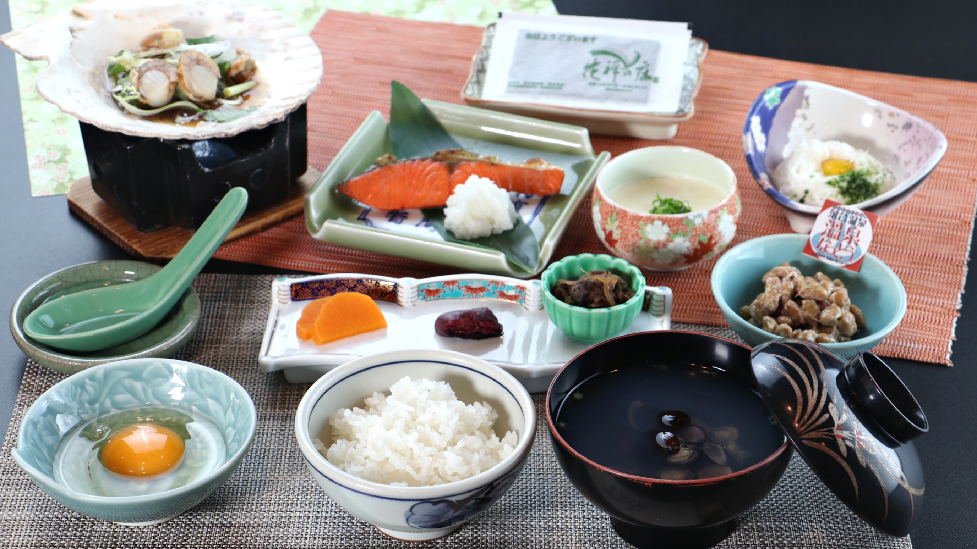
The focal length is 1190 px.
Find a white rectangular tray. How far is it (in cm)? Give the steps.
Pixel: (419, 315)
Edges: (267, 326), (668, 323)
Size in the image = √((668 - 267)² + (326 - 323)²) = 401 px
Actual size ≈ 21.5 cm
Distance = focal length · actual size / size in the image = 1190 · 21.5 / 401 = 63.8 cm
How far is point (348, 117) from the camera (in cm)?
85.8
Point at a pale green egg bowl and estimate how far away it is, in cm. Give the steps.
Pixel: (132, 395)
Edges: (11, 452), (253, 411)
Size in the image = √((253 - 11)² + (452 - 411)²) = 245 px
Actual size ≈ 11.5 cm
Distance = focal length · actual size / size in the image = 1190 · 11.5 / 245 = 55.9 cm
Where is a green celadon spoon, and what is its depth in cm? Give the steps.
Pixel: (133, 298)
Edges: (47, 345), (246, 206)
Size in the image = √((246 - 47)² + (345 - 206)²) = 243 px
Actual size ≈ 13.0 cm
Distance = focal length · actual size / size in the image = 1190 · 13.0 / 243 = 63.7 cm
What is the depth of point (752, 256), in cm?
65.4
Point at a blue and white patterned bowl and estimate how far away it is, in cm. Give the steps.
Pixel: (416, 500)
Edges: (299, 443), (533, 438)
Size in the image = √((533 - 299)² + (443 - 438)²) = 234 px
Actual size ≈ 10.4 cm
Distance = focal length · actual size / size in the image = 1190 · 10.4 / 234 = 52.9 cm
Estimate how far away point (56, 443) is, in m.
0.55
